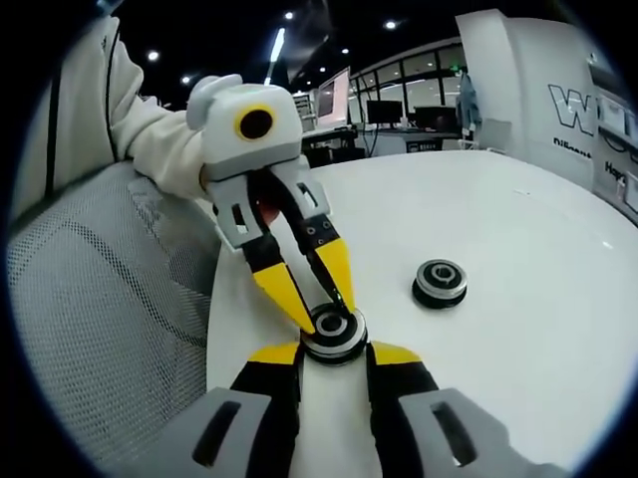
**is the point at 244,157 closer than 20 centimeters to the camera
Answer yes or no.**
yes

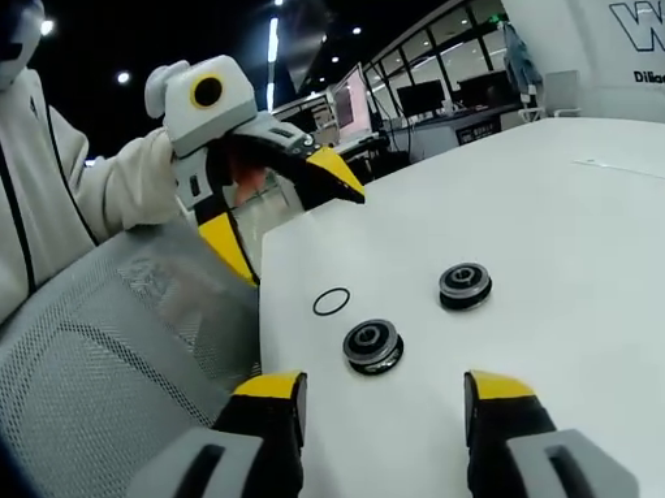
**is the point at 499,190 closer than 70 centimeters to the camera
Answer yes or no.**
yes

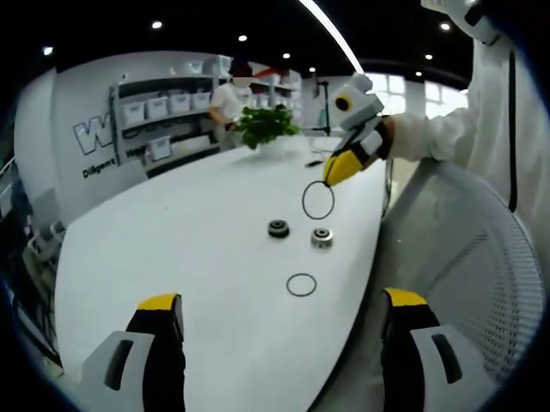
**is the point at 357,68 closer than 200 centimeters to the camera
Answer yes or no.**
no

